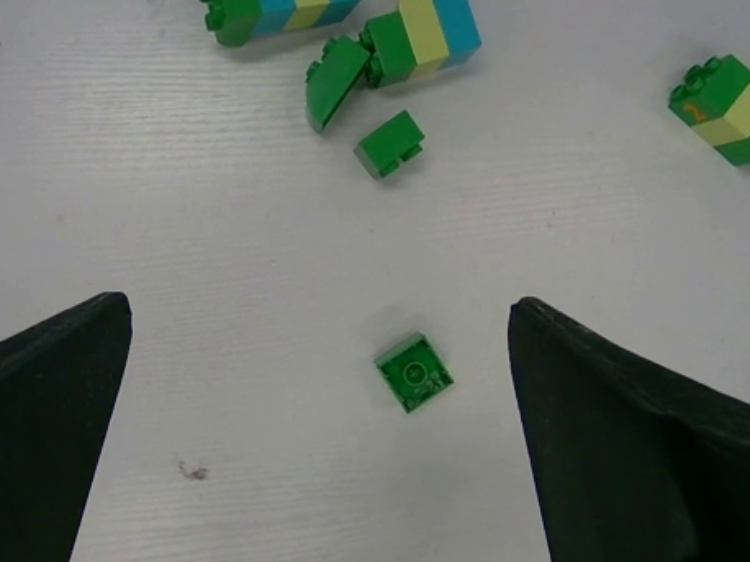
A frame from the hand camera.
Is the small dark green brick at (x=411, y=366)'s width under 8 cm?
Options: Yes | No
Yes
